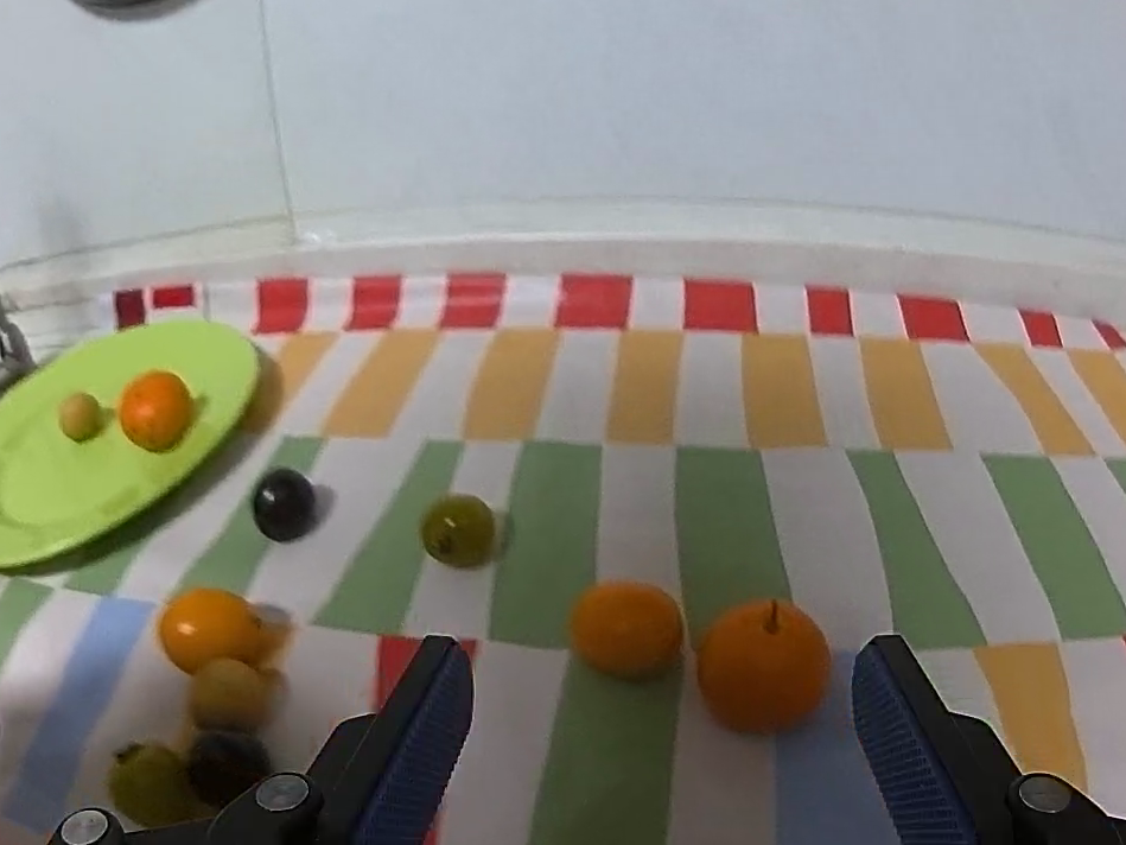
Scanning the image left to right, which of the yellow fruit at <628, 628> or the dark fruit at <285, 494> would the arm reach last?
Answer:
the yellow fruit
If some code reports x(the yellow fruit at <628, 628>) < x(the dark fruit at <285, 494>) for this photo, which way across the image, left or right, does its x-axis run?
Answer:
left
